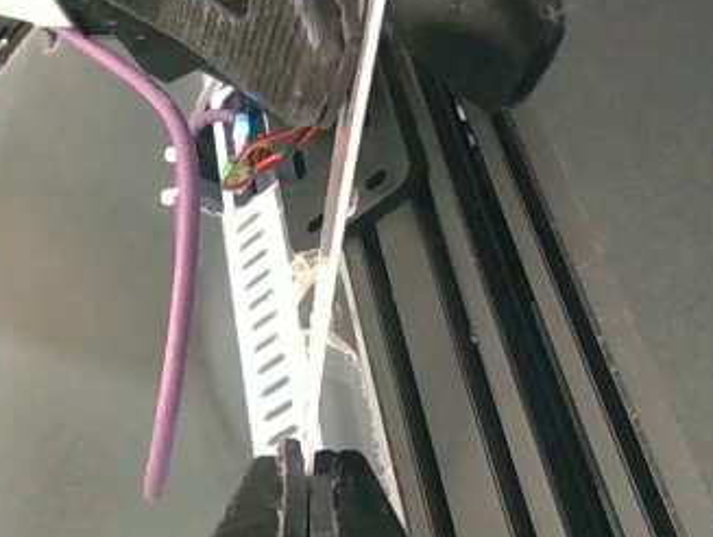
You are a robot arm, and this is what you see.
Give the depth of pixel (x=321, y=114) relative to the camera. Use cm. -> 10.1 centimetres.
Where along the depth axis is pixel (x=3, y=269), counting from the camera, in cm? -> 61.7 centimetres.
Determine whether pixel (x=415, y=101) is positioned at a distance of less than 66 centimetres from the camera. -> Yes.
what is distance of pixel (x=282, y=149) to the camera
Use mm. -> 395 millimetres.
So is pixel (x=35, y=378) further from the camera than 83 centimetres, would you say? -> No.
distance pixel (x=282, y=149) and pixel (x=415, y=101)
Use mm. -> 71 millimetres.
